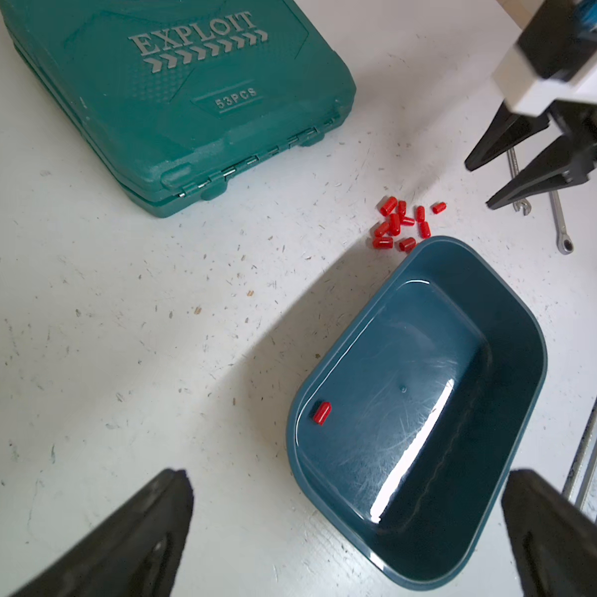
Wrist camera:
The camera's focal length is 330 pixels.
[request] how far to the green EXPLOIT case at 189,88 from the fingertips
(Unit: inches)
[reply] 11.9 inches
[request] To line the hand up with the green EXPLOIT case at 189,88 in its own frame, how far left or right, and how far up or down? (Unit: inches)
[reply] 5.1 inches to the left and 4.2 inches up
